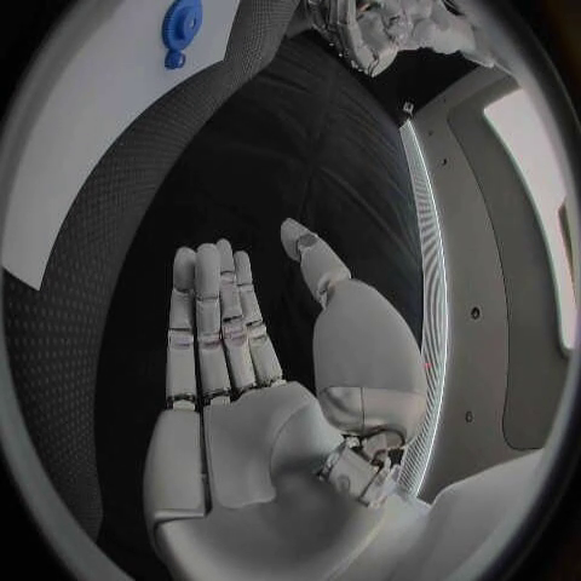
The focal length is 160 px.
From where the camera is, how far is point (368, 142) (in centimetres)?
119.3

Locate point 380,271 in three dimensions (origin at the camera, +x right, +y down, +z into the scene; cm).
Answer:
(61.8, -9.2, 97.1)

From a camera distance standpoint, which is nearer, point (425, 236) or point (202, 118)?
point (202, 118)

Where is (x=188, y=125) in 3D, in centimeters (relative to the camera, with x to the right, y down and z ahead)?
(-17.9, -23.9, 20.8)

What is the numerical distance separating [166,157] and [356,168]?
1.199 m

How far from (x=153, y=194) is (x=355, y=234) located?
944 mm

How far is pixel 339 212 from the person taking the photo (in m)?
0.857

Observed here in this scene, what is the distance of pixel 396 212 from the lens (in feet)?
3.963

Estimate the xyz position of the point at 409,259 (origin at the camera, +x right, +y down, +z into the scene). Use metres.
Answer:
(1.100, -0.212, 1.212)

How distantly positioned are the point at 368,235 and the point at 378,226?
159mm

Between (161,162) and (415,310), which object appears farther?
(415,310)

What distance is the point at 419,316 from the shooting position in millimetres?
1183

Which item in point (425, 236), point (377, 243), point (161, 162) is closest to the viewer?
point (161, 162)

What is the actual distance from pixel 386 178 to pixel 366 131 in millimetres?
448

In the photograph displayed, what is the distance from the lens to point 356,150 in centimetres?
105.8

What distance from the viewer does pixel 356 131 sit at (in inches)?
44.28

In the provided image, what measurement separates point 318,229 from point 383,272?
555mm

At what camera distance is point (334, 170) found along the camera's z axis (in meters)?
0.888

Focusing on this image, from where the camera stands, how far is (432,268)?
4.083ft

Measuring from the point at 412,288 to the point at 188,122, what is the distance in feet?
5.254

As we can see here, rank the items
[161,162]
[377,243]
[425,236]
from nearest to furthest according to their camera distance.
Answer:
1. [161,162]
2. [377,243]
3. [425,236]

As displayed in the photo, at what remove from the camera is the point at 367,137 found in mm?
1202
